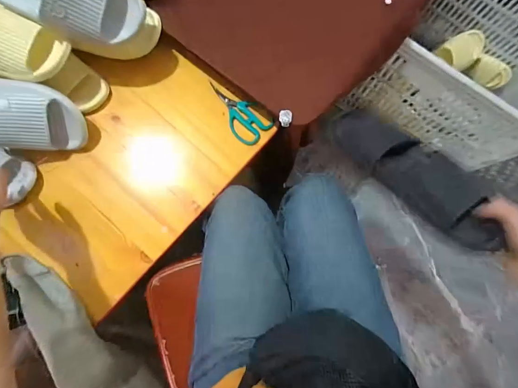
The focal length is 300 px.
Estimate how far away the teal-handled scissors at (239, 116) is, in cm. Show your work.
Edge pixels: (210, 81), (267, 131)
Real size across the view ≈ 15.3 cm
Apparent size = √((267 - 210)² + (131 - 81)²) = 76 px
Depth = focal length × real size / apparent size = 300 × 15.3 / 76 = 60.4 cm
